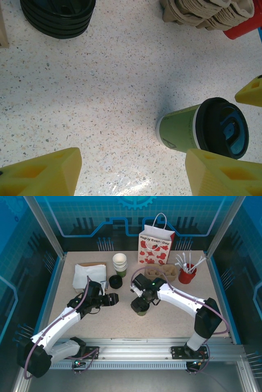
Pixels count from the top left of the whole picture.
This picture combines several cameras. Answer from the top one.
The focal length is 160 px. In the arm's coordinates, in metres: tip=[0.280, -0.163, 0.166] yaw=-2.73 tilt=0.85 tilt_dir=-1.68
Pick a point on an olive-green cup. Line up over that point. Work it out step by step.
Olive-green cup: pixel (182, 131)
Where the gripper would land: (79, 144)
Gap right in the image ≈ 0.121 m
Gap up in the image ≈ 0.018 m
Image right, in the arm's axes = (cos(yaw), sin(yaw)) = (cos(-2.73), sin(-2.73)) = (-0.916, -0.400)
Image up, in the arm's axes = (-sin(yaw), cos(yaw)) = (0.400, -0.916)
Move = gap right × image right + gap up × image up = 0.121 × (-0.916, -0.400) + 0.018 × (0.400, -0.916) = (-0.104, -0.065) m
New position = tip + move = (0.280, -0.163) + (-0.104, -0.065) = (0.176, -0.228) m
Length of the move = √((-0.104)² + (-0.065)²) = 0.123 m
Already lined up (within 0.02 m)? 0.123 ≥ 0.02, so no
